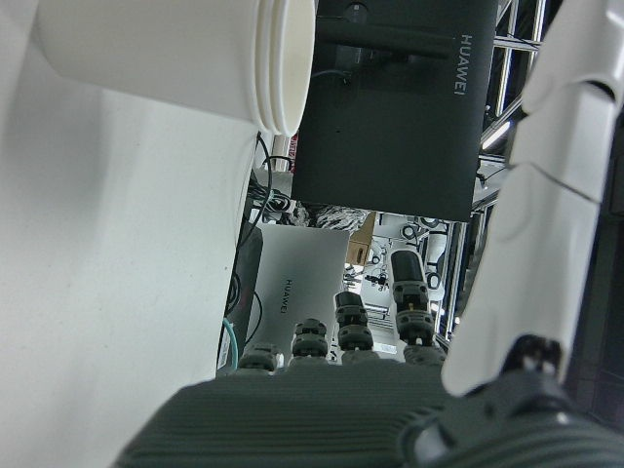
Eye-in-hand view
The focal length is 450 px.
Would the white cups at pixel <186, 55> be more than 400 mm from the camera in this shot?
A. Yes B. No
B
Would the spot at <107, 285> be more than 100 mm from the camera in this shot?
A. Yes B. No
A
Would the spot at <557, 174> be more than 100 mm from the camera in this shot?
A. No B. Yes
A
Would the spot at <418, 298> be more than 460 mm from the camera in this shot?
A. Yes B. No
B
